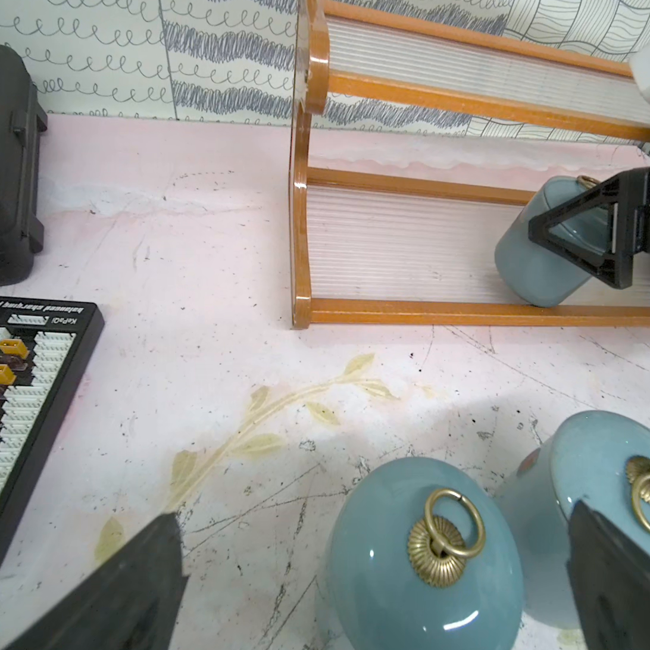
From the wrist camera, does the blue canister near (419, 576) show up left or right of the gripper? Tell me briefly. That's right.
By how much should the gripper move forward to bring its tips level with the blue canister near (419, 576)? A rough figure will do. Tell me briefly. It's 22 mm.
